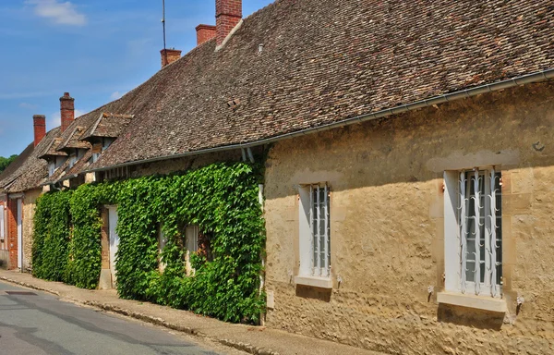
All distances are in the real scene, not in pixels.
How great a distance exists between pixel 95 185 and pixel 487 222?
13.8 meters

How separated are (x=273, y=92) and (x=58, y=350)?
6009mm

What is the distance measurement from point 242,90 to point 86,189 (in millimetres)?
7750

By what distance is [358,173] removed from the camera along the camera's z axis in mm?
9773

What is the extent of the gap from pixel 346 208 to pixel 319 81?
8.38 ft

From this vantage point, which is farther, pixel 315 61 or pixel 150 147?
pixel 150 147

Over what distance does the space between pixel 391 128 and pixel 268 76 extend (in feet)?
16.5

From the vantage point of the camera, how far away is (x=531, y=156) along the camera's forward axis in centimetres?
734

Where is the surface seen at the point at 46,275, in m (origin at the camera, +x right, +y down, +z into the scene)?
(-8.14, 3.48, 23.91)

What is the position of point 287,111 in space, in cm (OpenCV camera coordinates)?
(18, -112, 1150)

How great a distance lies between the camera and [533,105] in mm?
7316

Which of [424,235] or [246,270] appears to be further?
[246,270]

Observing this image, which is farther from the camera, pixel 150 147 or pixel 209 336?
pixel 150 147

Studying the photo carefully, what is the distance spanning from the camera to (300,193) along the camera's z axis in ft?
36.3

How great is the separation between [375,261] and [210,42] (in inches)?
504

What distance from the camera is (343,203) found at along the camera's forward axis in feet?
33.0

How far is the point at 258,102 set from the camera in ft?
42.6

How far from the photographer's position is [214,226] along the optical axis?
13172mm

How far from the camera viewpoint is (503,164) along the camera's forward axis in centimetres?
763

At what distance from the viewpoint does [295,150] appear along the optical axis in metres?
11.2

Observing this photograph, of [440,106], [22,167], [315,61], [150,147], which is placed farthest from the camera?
[22,167]

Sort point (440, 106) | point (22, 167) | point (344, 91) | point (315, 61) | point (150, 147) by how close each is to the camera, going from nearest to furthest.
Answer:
point (440, 106) < point (344, 91) < point (315, 61) < point (150, 147) < point (22, 167)

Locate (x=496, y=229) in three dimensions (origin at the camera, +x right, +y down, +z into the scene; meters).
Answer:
(2.56, 0.61, 7.91)
